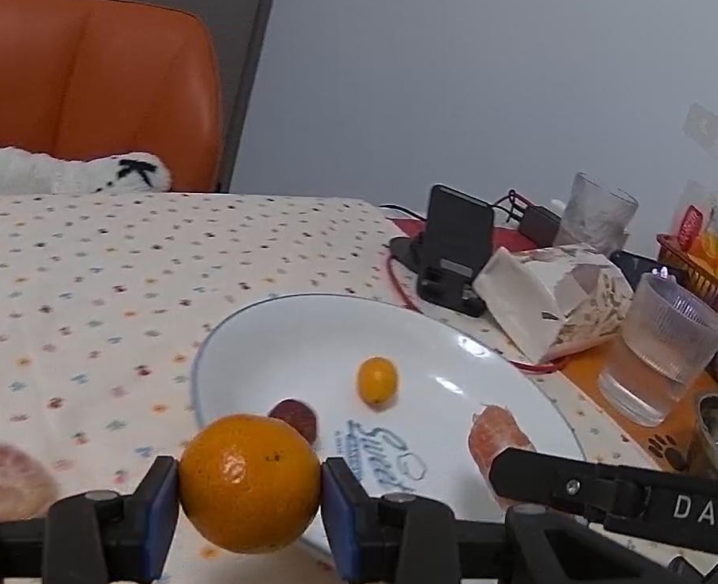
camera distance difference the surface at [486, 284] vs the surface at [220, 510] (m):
0.355
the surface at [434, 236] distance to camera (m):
0.517
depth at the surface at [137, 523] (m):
0.100
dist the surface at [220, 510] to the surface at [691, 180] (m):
0.908
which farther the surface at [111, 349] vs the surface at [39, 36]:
surface at [39, 36]
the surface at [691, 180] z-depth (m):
0.810
